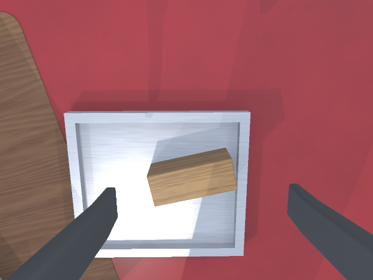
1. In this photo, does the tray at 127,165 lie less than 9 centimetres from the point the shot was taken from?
No
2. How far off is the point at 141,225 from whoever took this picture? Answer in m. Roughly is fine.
0.25
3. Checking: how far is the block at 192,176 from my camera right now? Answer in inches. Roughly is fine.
8
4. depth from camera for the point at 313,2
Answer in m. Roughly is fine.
0.21
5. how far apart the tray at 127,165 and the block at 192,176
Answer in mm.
61
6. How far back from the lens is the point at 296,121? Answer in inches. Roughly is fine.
9
